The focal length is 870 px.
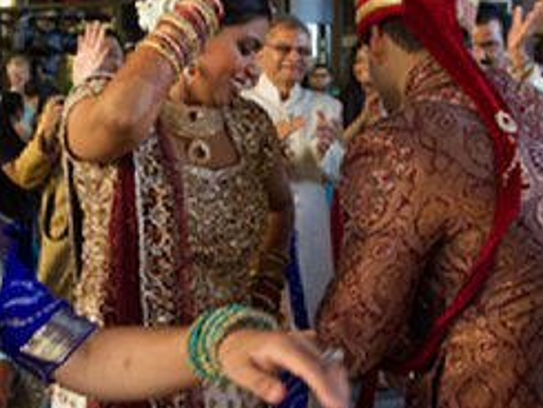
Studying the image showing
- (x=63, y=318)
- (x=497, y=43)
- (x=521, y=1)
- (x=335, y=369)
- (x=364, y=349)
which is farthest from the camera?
(x=521, y=1)

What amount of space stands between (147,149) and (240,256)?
0.95 ft

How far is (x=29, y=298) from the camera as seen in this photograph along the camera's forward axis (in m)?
1.14

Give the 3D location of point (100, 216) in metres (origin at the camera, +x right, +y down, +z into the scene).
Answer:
(-0.34, 0.02, 1.70)

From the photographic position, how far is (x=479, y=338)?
1456 mm

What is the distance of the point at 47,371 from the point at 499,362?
0.74 m

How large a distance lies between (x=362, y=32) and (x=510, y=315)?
594 millimetres

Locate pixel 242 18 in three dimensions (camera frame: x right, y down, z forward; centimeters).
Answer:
(-6, -37, 174)

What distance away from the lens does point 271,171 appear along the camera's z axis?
6.18 ft

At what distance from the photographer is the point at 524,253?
4.78 feet

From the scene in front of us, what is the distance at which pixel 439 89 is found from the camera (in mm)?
1498

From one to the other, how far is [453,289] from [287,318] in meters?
0.95

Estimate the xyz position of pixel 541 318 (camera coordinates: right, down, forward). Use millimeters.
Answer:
(431, 184, 1469)

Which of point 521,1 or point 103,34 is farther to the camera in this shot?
point 521,1

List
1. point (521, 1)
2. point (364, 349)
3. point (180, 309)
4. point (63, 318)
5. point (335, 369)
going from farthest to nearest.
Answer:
point (521, 1) > point (180, 309) > point (364, 349) > point (63, 318) > point (335, 369)

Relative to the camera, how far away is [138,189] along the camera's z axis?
1.66 metres

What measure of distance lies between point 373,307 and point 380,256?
0.26 ft

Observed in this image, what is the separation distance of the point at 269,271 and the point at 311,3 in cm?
569

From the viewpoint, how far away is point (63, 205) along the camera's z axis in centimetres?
236

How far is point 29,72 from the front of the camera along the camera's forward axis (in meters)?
5.59

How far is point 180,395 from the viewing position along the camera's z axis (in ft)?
5.40

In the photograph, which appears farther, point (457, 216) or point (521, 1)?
point (521, 1)

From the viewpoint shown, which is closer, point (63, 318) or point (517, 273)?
point (63, 318)
